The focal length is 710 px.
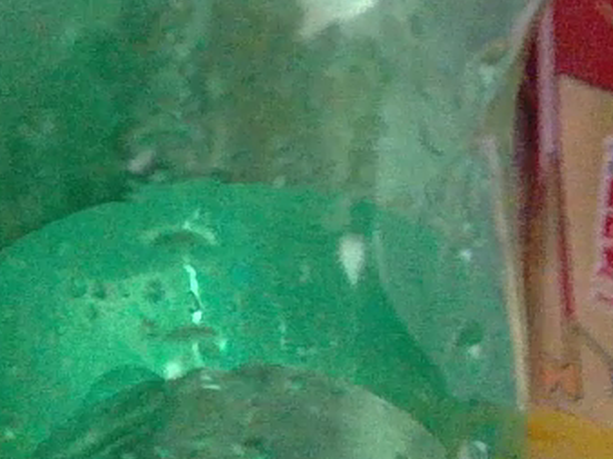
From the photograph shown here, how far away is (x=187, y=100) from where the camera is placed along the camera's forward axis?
0.325ft

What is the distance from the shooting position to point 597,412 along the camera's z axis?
6.47 inches

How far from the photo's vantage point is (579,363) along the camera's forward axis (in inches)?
6.43

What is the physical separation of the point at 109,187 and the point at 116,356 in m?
0.036

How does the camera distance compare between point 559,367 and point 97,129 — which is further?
point 559,367

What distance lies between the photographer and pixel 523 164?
157 millimetres

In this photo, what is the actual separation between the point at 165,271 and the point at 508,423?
4.2 cm

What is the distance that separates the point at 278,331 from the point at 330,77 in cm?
6.1

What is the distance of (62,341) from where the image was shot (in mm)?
65

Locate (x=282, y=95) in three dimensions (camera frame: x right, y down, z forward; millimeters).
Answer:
(-4, -21, 111)

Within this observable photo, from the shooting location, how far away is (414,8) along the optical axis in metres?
0.125

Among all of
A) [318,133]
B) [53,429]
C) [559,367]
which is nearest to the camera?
[53,429]

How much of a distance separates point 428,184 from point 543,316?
0.156ft

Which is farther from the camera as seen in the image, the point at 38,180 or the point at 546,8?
the point at 546,8

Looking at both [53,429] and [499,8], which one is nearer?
[53,429]

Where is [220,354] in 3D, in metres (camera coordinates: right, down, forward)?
(-0.008, 0.011, 0.065)

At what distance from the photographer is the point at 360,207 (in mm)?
133

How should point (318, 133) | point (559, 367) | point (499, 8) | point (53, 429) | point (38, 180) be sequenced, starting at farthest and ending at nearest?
point (559, 367) > point (499, 8) > point (318, 133) > point (38, 180) > point (53, 429)

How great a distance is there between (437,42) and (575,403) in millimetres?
88

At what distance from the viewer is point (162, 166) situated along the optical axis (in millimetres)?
100

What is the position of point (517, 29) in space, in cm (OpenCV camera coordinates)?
(4.2, -4.0, 14.5)

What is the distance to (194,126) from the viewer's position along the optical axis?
4.00 inches
